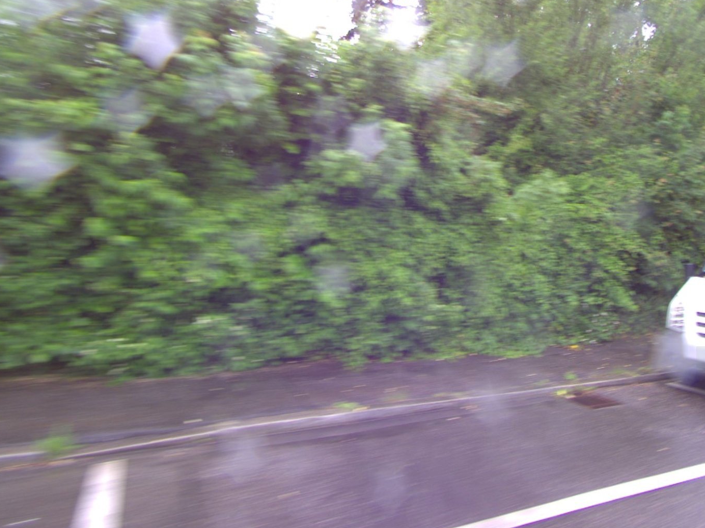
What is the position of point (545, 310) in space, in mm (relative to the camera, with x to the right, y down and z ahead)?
(3026, 697, 7814)

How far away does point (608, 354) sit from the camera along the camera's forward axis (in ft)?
22.3

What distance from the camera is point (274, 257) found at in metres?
5.89

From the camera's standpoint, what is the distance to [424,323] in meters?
6.81

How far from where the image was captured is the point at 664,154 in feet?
28.0

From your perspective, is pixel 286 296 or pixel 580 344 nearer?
pixel 286 296

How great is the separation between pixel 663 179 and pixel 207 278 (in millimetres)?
7076

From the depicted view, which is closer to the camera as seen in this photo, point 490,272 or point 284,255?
point 284,255

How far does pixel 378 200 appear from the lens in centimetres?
659

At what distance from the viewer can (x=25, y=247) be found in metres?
5.25

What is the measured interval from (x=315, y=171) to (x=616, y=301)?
5.27 metres

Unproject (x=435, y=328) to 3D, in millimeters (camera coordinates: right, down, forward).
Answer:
(1142, 855, 6962)

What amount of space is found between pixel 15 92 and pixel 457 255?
209 inches

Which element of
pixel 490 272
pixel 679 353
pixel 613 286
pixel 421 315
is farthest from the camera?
pixel 613 286

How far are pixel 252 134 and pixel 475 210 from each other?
11.4 ft

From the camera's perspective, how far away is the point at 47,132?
196 inches

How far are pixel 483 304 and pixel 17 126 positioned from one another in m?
5.62

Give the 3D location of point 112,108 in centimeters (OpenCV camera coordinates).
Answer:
(-244, -153, 537)

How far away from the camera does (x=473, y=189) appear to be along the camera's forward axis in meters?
7.41

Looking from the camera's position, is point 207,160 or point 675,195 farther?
point 675,195

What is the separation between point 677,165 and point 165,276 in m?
7.71

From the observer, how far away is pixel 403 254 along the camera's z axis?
6.75 m

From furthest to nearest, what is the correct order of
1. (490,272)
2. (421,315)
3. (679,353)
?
(490,272) > (421,315) > (679,353)
